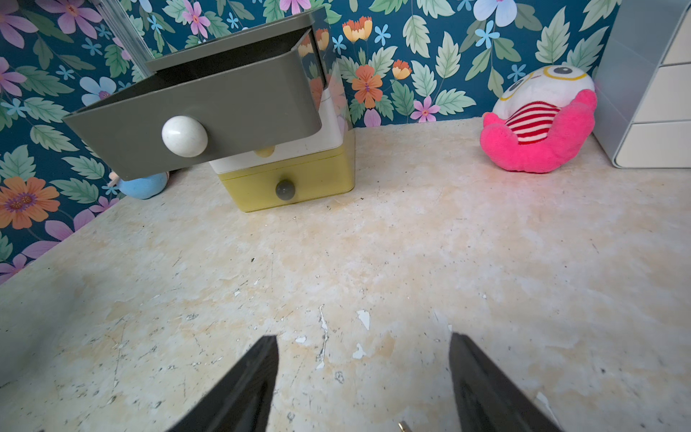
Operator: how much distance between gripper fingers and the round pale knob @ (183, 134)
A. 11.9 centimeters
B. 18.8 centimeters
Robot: B
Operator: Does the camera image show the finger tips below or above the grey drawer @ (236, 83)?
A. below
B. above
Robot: A
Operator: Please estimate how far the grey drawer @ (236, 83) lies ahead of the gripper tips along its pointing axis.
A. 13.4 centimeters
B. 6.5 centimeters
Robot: A
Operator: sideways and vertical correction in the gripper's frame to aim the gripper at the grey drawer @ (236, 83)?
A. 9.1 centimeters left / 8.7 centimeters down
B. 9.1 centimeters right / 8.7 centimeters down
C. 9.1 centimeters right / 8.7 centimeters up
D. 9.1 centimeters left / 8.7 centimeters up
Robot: D
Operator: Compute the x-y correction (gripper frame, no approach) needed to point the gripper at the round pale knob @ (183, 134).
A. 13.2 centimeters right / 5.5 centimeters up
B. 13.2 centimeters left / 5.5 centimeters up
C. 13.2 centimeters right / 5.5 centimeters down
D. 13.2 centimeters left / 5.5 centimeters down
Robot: B
